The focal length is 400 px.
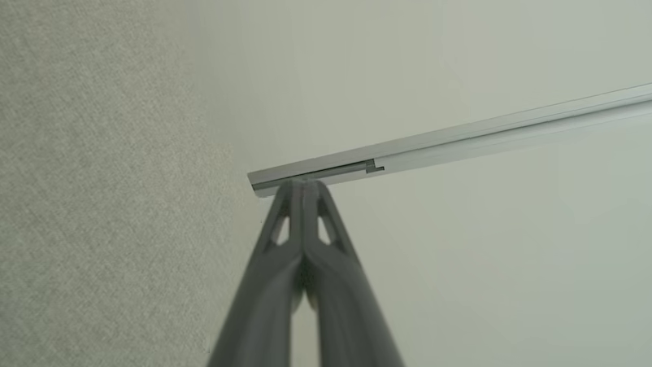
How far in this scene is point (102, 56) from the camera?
0.241m

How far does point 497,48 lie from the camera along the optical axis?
2.103ft

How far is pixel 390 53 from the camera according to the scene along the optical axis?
65.6 cm

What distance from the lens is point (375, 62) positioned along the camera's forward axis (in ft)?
2.179

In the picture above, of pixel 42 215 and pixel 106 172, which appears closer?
pixel 42 215

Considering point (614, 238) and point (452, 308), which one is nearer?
point (614, 238)

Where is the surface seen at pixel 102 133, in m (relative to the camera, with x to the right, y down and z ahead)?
(-0.131, -0.029, 0.226)

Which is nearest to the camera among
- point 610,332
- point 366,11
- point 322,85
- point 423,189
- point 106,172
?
point 106,172

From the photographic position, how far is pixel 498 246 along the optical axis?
83.1cm

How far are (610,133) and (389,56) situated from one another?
40.9 cm

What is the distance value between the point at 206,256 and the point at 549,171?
26.22 inches

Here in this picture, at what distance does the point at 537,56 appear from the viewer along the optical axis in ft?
2.111

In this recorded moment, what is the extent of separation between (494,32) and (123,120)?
587 millimetres

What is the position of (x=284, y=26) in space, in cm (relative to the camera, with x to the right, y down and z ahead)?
(-6.9, -26.0, 64.4)

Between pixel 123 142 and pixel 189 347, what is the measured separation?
0.141 m

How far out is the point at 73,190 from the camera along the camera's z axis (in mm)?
198

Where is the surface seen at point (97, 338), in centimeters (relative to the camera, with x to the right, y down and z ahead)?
(-11.3, 7.7, 19.5)

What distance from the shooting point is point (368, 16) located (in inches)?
24.76

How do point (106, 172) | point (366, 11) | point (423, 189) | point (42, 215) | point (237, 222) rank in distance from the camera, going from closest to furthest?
1. point (42, 215)
2. point (106, 172)
3. point (237, 222)
4. point (366, 11)
5. point (423, 189)

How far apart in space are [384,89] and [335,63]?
95 millimetres

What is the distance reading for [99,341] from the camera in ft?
0.644

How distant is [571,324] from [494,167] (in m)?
0.434

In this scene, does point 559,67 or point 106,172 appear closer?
point 106,172
